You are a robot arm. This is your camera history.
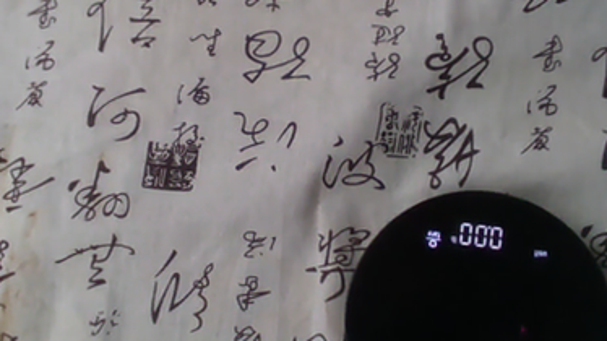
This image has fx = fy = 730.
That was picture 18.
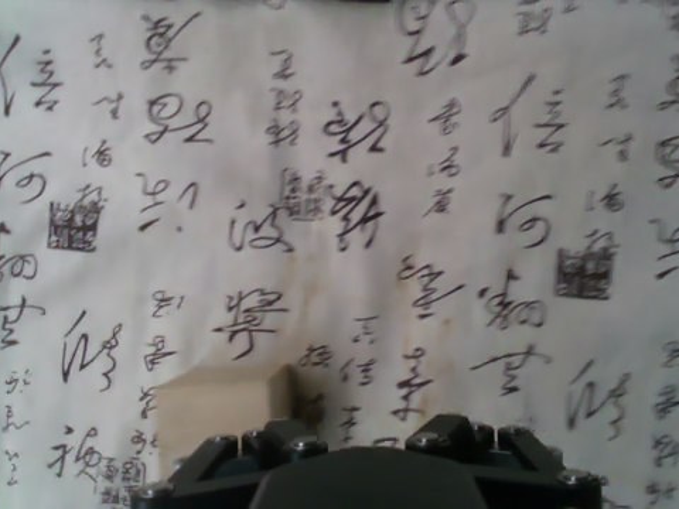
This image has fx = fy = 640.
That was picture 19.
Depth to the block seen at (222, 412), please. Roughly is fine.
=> 331 mm
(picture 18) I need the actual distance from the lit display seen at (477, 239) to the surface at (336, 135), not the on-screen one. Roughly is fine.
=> 99 mm
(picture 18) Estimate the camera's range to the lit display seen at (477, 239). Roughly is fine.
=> 408 mm
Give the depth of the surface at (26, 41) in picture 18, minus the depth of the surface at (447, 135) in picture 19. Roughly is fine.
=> 63 mm
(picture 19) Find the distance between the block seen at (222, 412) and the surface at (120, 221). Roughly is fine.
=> 140 mm
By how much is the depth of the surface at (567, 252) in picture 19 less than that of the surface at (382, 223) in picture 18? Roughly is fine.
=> 63 mm
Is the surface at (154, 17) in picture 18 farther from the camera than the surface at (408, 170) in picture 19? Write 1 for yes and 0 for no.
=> 1
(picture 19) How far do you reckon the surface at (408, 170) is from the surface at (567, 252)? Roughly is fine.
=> 107 mm
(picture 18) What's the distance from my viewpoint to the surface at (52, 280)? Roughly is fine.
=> 431 mm
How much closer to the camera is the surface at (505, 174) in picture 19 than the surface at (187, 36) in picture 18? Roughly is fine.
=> 67 mm
